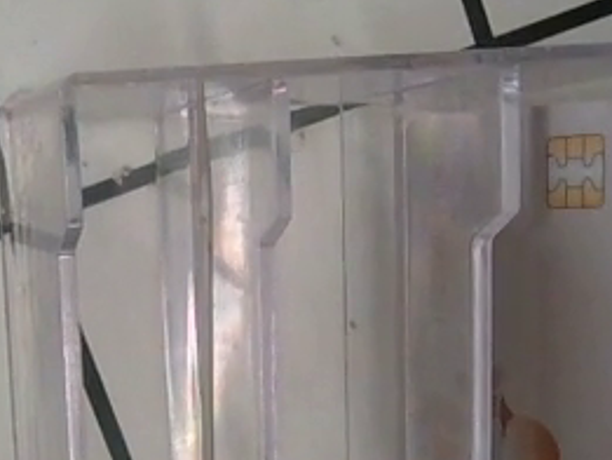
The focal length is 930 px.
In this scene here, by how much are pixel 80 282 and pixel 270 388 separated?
0.04 metres

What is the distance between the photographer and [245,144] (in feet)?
0.62

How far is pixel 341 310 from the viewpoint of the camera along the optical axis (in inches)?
7.68

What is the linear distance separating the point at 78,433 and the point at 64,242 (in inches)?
1.57

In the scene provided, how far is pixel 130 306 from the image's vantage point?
0.618 feet

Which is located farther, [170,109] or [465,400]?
[170,109]

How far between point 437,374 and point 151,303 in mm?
62

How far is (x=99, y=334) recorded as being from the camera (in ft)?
0.61

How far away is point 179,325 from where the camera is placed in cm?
19.0

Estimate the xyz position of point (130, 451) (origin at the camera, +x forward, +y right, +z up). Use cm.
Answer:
(18.9, -3.7, -4.7)

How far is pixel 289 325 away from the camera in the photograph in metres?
0.19

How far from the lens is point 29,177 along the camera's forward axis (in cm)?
18.5

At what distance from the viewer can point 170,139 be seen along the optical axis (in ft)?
0.62

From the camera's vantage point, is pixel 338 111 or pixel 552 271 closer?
pixel 552 271

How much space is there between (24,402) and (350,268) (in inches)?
2.89

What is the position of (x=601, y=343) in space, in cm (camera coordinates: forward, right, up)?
(14.9, 4.5, -1.8)

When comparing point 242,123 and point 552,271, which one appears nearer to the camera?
point 552,271
